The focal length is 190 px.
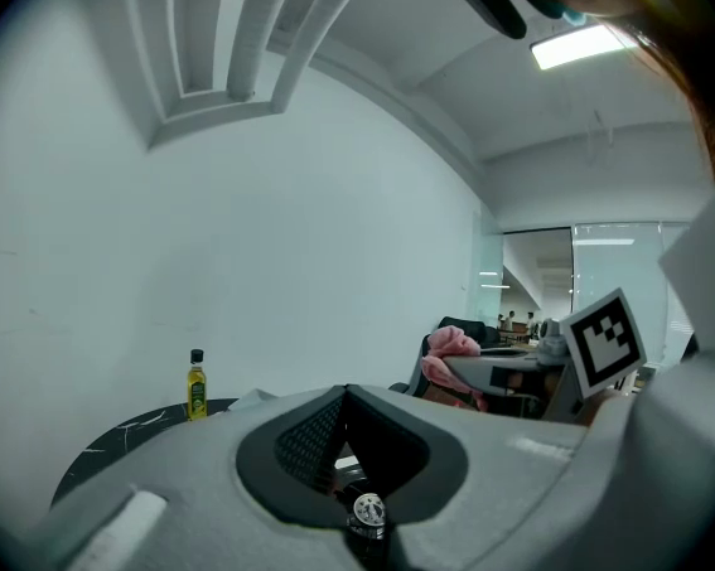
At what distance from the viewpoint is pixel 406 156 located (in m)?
1.264

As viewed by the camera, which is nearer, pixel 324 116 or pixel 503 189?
pixel 324 116

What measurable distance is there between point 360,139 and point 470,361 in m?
1.319

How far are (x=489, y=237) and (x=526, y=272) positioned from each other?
2358mm

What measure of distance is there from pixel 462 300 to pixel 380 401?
1.903 meters

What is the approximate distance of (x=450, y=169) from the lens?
1.635 meters

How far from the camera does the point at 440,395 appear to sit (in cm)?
108.0

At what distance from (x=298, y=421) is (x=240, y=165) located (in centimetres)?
99.8

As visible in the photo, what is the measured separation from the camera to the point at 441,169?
60.58 inches

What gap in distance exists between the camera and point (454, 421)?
63 mm

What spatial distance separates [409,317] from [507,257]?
3107 mm

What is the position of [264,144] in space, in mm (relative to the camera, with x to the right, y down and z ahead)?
(-438, -685, 739)

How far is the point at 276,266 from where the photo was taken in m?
0.807

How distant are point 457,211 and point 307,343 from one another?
1.729 meters

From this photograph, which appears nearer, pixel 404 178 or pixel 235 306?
pixel 235 306

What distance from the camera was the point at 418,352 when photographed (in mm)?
1362

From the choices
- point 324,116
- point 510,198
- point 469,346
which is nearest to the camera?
point 469,346

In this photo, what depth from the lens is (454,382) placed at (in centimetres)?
17.4

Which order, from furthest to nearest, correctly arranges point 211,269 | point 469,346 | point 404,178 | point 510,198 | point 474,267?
point 510,198
point 474,267
point 404,178
point 211,269
point 469,346

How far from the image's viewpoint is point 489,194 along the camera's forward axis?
2.473 metres

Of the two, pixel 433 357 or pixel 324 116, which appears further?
pixel 324 116

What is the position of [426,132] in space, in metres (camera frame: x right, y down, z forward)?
(0.764, -1.659, 1.710)

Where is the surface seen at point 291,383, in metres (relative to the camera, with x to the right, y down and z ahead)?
(-0.323, 0.488, 0.846)
